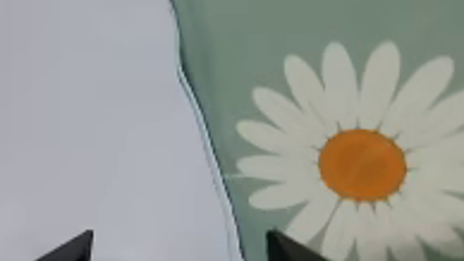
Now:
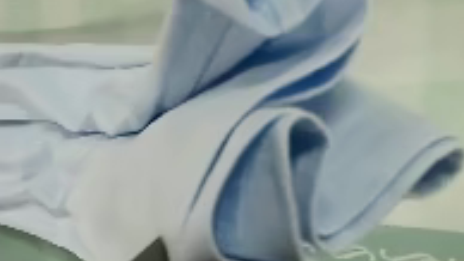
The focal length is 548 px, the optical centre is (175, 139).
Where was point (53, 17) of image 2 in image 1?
out of view
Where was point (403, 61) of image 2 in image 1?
out of view
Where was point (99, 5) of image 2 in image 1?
out of view
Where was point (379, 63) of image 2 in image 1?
out of view
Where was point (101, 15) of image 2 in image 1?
out of view
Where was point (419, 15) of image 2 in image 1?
out of view
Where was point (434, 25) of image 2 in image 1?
out of view
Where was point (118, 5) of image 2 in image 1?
out of view
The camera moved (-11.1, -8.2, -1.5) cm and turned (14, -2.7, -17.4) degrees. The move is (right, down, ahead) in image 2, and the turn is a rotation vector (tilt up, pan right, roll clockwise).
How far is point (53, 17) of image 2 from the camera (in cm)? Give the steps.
Match in image 1: out of view, so can't triangulate
Estimated depth ≈ 41.7 cm
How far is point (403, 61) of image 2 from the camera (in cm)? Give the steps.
Match in image 1: out of view, so can't triangulate
Estimated depth ≈ 29.4 cm
